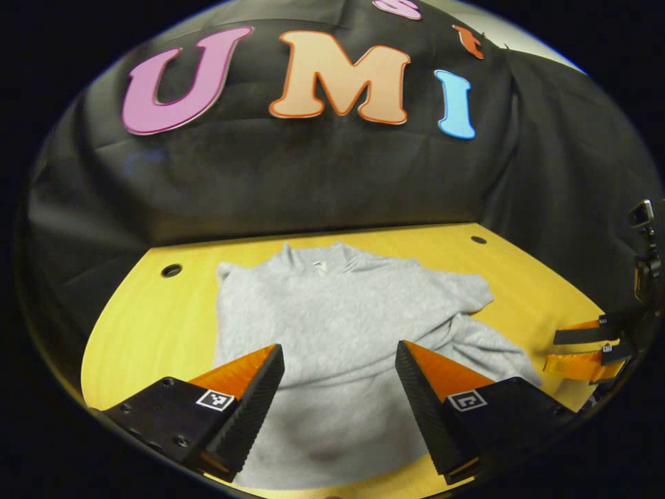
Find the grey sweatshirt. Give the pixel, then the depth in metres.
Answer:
[342, 326], 0.270 metres

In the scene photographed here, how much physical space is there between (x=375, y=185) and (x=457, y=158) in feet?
0.98

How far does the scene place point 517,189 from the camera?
59.6 cm

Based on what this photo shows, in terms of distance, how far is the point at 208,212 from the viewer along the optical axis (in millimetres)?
448

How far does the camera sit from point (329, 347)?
0.23 metres

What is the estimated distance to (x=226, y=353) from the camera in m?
0.22

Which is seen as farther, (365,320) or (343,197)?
(343,197)

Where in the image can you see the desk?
(155,319)

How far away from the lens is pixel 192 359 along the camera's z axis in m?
0.21

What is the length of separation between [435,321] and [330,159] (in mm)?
419

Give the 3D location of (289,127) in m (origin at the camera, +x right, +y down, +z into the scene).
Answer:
(-0.092, -0.290, 0.396)

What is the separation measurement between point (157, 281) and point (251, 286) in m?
0.24

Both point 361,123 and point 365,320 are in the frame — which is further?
point 361,123

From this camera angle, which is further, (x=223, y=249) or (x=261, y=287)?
(x=223, y=249)

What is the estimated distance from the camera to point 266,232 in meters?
0.52

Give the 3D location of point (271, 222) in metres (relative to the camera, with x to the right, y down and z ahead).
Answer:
(-0.144, -0.072, 0.508)

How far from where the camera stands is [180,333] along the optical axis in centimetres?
24.6

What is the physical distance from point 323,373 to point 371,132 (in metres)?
0.54

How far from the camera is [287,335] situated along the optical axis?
247 mm
